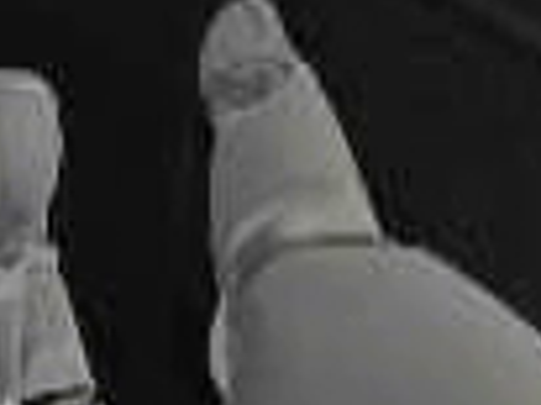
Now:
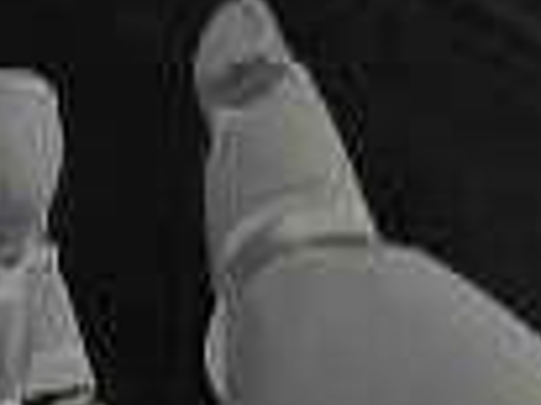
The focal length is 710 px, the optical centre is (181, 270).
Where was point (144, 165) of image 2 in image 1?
[132, 149]
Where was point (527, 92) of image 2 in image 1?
[516, 87]
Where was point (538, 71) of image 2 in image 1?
[526, 67]
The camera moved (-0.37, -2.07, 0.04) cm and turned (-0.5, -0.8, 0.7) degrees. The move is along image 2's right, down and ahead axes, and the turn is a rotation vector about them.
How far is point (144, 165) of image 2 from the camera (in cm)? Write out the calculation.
In image 1: (132, 149)
Lens distortion: too large to triangulate
Depth ≈ 79.2 cm
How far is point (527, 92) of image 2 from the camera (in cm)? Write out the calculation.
In image 1: (516, 87)
Lens distortion: too large to triangulate
Depth ≈ 101.2 cm
